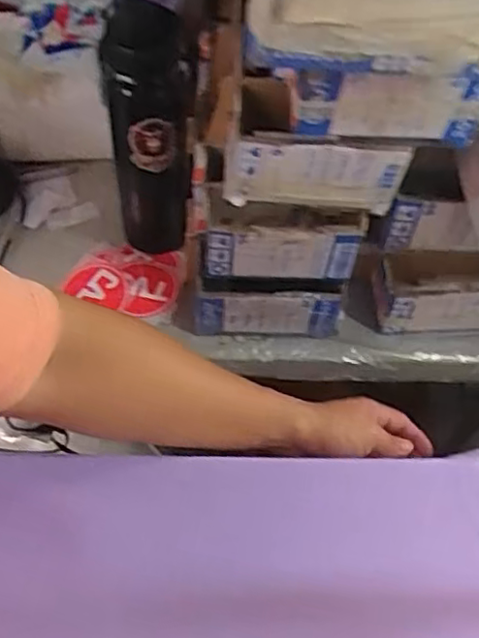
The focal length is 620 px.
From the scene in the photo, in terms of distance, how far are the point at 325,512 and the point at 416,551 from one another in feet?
0.239

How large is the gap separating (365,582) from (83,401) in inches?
9.53

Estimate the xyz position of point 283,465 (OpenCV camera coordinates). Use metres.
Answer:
(0.036, 0.120, 0.489)

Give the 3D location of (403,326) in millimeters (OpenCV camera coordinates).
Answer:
(186, 12, 713)

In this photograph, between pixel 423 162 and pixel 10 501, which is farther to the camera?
pixel 423 162

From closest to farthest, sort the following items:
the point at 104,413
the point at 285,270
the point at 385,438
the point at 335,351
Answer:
the point at 104,413, the point at 385,438, the point at 285,270, the point at 335,351

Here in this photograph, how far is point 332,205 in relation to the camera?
0.604 m

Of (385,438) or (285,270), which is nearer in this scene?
(385,438)

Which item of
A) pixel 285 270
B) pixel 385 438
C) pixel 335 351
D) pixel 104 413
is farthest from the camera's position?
pixel 335 351

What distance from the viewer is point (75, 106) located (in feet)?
2.681

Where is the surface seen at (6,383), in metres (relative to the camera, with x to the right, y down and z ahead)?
(-0.137, 0.039, 0.357)

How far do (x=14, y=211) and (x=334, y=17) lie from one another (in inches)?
20.80

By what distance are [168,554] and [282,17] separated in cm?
37.2

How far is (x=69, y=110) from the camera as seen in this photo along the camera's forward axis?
0.821 meters

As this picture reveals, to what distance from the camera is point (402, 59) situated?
44.6 cm

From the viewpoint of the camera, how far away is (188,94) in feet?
2.051

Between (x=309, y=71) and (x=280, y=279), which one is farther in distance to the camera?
(x=280, y=279)

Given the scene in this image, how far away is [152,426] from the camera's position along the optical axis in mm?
457

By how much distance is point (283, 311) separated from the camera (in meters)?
0.667

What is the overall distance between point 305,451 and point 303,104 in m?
0.277

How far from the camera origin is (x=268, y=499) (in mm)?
466

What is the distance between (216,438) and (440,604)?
20.9cm

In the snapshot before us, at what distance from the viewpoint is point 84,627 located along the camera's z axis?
1.334 ft
